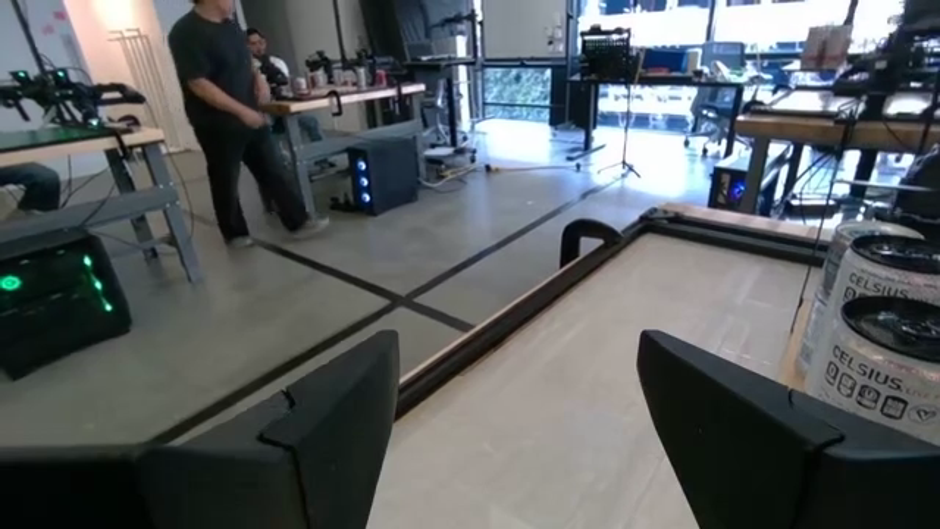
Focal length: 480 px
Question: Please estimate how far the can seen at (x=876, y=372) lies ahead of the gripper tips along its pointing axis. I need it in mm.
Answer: ~79 mm

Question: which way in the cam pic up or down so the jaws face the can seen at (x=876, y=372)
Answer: down

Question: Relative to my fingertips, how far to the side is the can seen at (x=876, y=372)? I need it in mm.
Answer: right by 162 mm

